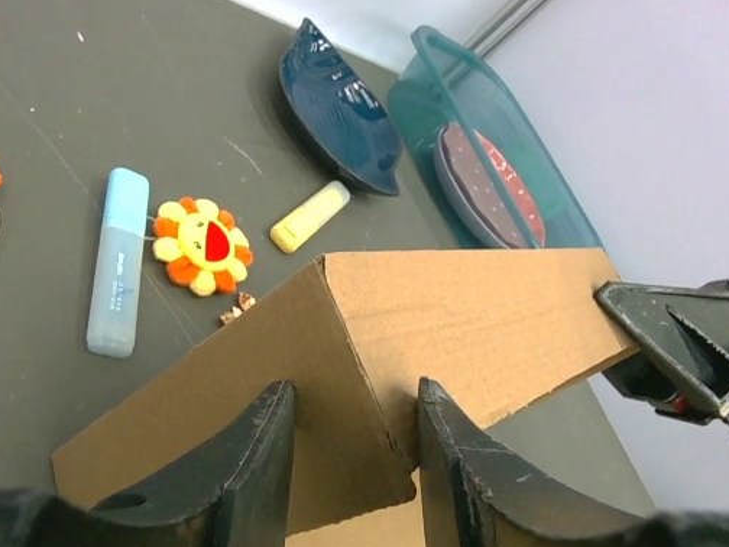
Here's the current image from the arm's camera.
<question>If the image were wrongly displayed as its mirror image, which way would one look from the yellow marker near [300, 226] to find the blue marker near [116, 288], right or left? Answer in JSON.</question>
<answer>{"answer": "right"}</answer>
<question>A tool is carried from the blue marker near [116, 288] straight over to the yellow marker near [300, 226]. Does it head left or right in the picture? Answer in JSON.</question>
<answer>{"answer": "right"}</answer>
